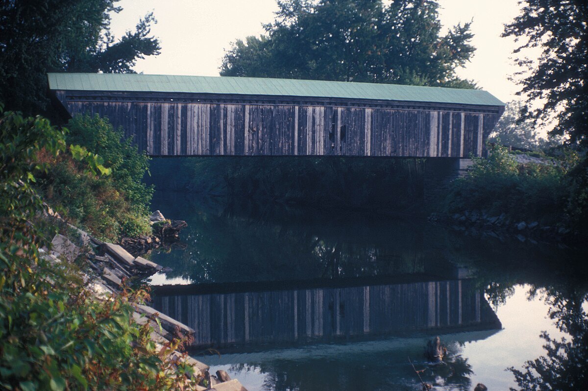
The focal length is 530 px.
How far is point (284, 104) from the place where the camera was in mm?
16703

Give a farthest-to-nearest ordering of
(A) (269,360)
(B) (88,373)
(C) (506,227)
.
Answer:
1. (C) (506,227)
2. (A) (269,360)
3. (B) (88,373)

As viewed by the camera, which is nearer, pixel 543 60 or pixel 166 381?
pixel 166 381

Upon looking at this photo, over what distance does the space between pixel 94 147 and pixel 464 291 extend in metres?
9.08

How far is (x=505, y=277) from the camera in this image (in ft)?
33.1

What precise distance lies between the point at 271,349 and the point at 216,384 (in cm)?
187

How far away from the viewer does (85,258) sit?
6672 millimetres

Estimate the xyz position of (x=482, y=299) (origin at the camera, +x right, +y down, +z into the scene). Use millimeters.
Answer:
(3056, 1684, 8609)

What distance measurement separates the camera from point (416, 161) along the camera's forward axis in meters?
23.0

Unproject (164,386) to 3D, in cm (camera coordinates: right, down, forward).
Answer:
(-83, 124, 344)

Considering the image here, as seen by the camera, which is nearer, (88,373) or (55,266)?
(88,373)

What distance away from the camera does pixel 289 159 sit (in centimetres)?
2909

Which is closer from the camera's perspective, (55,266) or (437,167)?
(55,266)

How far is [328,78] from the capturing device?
3130 centimetres

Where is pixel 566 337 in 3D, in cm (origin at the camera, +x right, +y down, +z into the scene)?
(340, 177, 664)

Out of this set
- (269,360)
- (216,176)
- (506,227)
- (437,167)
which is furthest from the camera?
(216,176)

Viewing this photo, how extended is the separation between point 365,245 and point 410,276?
3769 mm

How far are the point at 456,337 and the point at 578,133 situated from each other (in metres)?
8.70

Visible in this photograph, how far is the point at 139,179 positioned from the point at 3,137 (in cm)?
1140

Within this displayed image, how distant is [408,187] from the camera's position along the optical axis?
2325cm

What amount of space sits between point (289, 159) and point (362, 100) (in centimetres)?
1201

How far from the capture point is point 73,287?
4.31 metres

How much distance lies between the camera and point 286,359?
5848mm
